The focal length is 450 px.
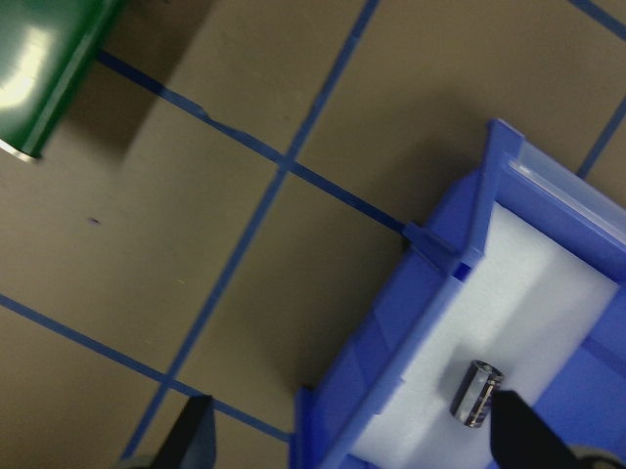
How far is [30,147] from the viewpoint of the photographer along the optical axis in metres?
0.34

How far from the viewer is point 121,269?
39.0 centimetres

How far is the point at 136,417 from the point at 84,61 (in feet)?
1.02

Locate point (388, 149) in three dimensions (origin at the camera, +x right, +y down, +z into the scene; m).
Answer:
(0.058, -0.069, 0.376)

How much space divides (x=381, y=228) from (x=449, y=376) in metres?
0.15

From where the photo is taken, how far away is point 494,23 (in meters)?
0.36

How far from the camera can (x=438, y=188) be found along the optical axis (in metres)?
0.39

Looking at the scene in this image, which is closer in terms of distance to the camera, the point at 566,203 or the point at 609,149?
the point at 566,203

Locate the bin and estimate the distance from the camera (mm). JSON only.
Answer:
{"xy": [386, 353], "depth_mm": 310}

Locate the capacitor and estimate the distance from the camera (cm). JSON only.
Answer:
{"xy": [476, 394], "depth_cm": 40.6}

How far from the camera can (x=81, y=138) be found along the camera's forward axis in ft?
1.20

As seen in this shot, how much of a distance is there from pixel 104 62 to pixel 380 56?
218 millimetres

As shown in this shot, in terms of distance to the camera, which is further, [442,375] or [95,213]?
[442,375]

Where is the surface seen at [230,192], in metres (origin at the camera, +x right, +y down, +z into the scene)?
(-0.074, -0.032, 0.379)

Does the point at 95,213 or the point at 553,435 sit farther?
the point at 95,213

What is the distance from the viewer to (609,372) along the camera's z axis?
42.0 cm

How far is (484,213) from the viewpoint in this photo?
28.4cm

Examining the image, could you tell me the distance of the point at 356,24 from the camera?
0.35m

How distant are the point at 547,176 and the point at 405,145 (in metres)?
0.11
